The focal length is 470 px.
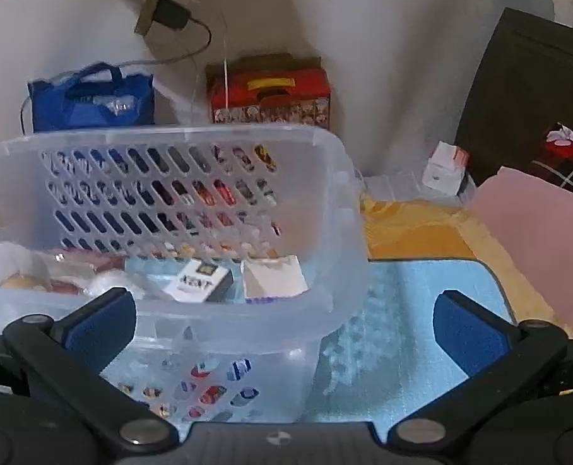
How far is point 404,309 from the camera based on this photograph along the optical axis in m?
0.349

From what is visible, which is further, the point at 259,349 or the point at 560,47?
the point at 560,47

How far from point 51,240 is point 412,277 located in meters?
0.308

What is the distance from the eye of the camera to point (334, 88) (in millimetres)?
1036

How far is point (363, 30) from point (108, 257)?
834mm

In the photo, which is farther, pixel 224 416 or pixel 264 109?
pixel 264 109

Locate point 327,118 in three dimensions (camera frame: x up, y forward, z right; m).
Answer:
(0.251, 1.019, 0.092)

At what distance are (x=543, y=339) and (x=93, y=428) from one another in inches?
3.18

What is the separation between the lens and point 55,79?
83.8 cm

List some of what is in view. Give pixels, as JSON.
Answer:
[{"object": "blue mat", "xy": [425, 297]}]

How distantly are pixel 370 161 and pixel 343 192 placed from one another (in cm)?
96.5

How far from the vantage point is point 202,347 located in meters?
0.178

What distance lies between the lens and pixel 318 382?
0.300 metres

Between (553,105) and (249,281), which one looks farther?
(553,105)

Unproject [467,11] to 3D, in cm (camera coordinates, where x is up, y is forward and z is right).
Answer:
(53.5, 100.6, 45.0)

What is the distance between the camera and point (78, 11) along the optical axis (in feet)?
2.554

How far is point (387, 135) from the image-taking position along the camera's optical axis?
45.35 inches

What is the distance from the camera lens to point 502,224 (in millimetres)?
744
